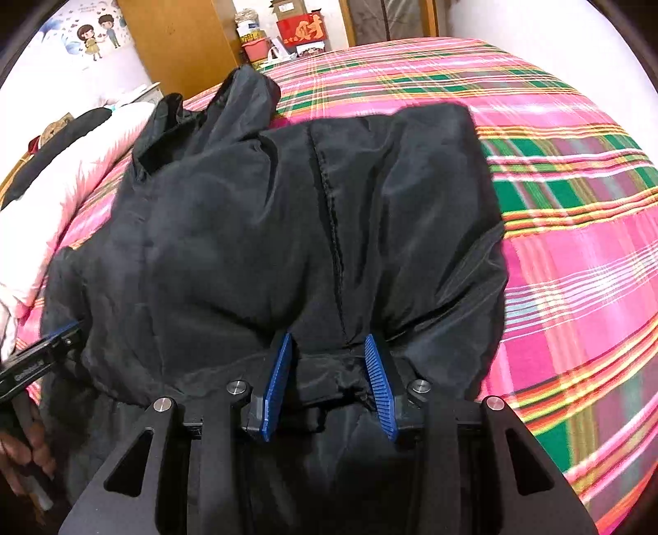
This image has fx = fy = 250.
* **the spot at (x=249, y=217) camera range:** 0.12 meters.
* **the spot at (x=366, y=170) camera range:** 0.12 meters.
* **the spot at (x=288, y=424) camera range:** 0.10 meters.
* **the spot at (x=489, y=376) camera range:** 0.11 meters.
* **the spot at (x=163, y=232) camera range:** 0.12 meters.
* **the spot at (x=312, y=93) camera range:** 0.38 meters.
